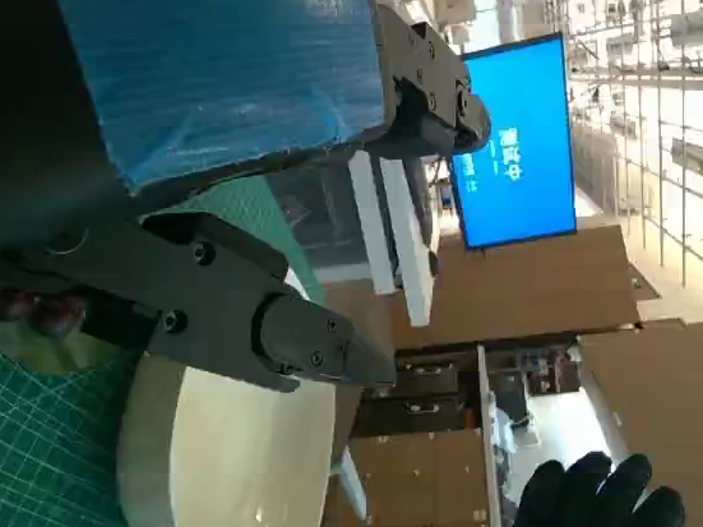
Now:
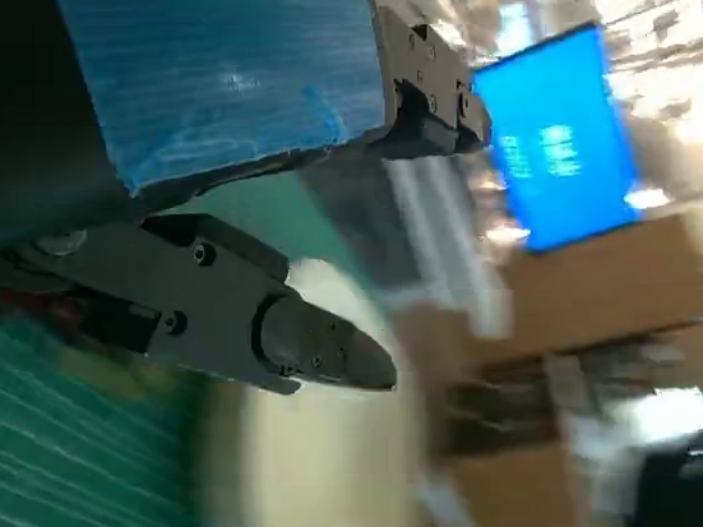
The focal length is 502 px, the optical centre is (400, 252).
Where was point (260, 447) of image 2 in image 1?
[190, 429]
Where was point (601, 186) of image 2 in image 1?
[549, 194]
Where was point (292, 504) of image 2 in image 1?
[216, 487]
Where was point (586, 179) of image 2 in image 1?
[536, 184]
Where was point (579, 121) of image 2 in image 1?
[535, 126]
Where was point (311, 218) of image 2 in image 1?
[264, 198]
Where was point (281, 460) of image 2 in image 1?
[209, 442]
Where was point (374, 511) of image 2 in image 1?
[297, 495]
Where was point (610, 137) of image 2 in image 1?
[564, 147]
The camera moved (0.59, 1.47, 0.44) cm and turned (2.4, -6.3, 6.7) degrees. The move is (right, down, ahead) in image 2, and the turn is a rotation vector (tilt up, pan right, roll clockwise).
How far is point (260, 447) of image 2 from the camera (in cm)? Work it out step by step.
In image 1: (190, 429)
Lens distortion: small
Without the rotation = (190, 429) rotated by (-2.4, 6.3, -6.7) degrees = (272, 466)
Parallax in y = 466 - 447 = 19 px
Pixels from centre = 466 - 252 = 214 px
Depth = (focal length * move down - pixels from centre * move ahead) / parallax = (502 * 1.47 - 214 * 0.44) / 19 = (737.94 - 94.16) / 19 = 643.78 / 19 = 33.9 cm
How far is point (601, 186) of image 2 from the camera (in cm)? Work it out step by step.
In image 1: (549, 194)
Lens distortion: small
Without the rotation = (549, 194) rotated by (-2.4, 6.3, -6.7) degrees = (603, 193)
Parallax in y = 193 - 186 = 7 px, too small to triangulate
Estimated depth ≈ 137.9 cm
